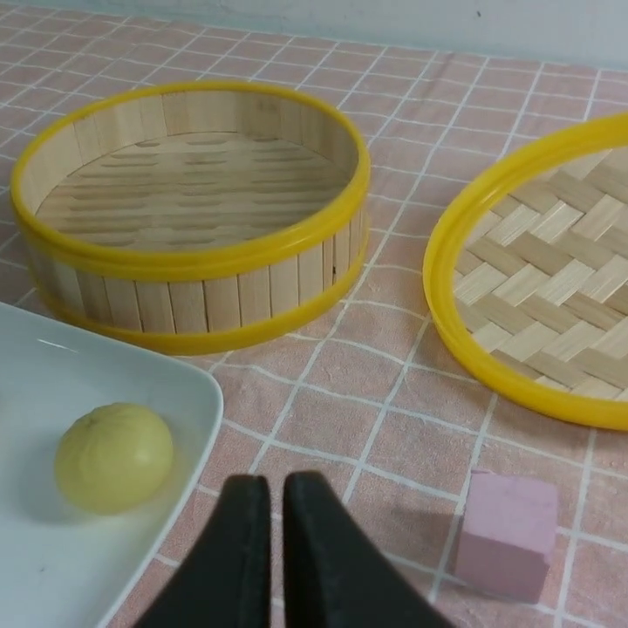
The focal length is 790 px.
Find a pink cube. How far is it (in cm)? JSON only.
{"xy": [508, 533], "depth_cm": 30.8}
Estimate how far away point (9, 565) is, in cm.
34.8
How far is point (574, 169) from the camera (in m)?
0.488
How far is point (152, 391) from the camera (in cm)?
41.2
